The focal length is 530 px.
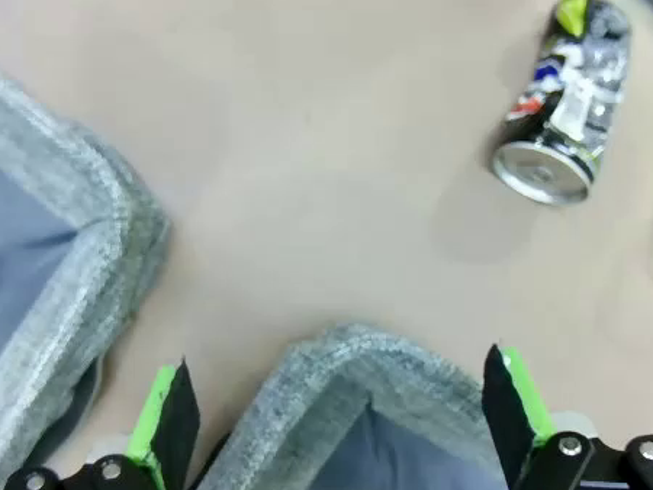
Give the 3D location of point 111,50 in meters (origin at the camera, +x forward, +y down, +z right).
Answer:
(0.249, -0.102, -0.113)

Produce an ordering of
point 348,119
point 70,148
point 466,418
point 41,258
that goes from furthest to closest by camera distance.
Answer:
point 348,119 → point 41,258 → point 466,418 → point 70,148

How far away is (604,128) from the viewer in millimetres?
234

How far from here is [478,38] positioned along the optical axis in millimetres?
279

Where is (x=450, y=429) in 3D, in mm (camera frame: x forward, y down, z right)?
(227, 84, 56)

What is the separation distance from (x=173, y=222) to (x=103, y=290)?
3.07 inches

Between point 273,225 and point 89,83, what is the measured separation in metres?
0.122

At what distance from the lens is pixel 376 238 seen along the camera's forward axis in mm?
257

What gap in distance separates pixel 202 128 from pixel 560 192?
185 mm

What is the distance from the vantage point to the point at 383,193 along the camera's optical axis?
0.261m

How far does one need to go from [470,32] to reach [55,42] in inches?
9.09

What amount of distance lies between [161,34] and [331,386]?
0.196 metres

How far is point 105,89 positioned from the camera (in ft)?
0.809

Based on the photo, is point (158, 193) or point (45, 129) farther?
point (158, 193)

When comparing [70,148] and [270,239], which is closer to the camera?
[70,148]

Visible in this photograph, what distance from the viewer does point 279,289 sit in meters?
0.248

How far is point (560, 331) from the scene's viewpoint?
266mm

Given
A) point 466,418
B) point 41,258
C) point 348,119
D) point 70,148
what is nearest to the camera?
point 70,148

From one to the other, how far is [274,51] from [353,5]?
2.08 inches

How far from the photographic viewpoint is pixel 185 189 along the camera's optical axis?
9.73 inches

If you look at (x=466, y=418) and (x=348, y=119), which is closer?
(x=466, y=418)

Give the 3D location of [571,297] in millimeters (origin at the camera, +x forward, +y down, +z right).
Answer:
(269, 29, 134)

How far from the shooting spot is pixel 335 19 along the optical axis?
0.878 ft
